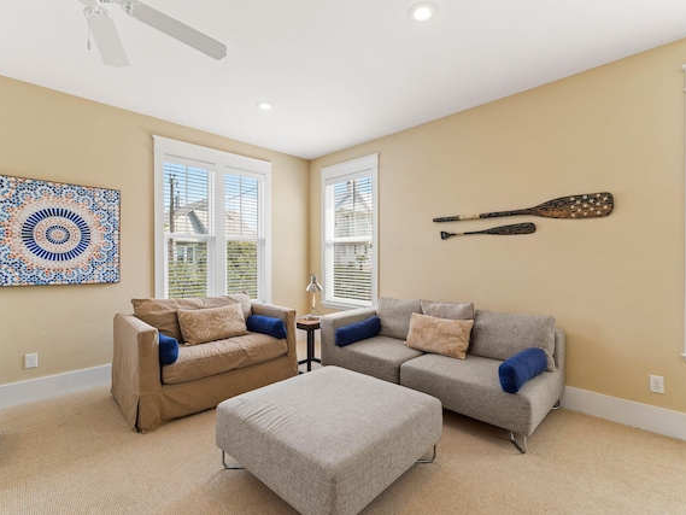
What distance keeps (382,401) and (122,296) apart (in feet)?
9.67

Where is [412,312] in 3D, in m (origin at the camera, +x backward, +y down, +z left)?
(-3.35, 0.57, -0.72)

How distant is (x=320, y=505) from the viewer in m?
1.37

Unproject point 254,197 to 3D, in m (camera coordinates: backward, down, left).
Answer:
(-4.49, -0.82, 1.20)

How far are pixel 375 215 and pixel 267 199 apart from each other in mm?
1542

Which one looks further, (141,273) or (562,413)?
(141,273)

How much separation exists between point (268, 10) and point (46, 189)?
2.55 meters

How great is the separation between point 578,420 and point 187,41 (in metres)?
3.62

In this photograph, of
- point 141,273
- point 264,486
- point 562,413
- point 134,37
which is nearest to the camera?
point 264,486

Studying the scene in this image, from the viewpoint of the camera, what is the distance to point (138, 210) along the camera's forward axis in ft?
11.5

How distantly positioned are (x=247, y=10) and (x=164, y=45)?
0.77 metres

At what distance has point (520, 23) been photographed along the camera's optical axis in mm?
2098

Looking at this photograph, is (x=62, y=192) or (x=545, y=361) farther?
(x=62, y=192)

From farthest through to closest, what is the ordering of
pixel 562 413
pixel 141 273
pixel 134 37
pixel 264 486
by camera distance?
1. pixel 141 273
2. pixel 562 413
3. pixel 134 37
4. pixel 264 486

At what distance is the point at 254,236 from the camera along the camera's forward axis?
449cm

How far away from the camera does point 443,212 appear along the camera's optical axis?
353cm

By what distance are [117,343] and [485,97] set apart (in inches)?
158

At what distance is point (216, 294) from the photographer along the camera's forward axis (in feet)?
13.3

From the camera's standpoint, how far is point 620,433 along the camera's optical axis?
234 centimetres

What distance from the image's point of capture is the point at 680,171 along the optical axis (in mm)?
2257

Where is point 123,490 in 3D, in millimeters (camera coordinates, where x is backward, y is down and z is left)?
(-1805, 1273, 1199)

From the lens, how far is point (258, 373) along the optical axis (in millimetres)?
3067

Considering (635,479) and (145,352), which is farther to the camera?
(145,352)
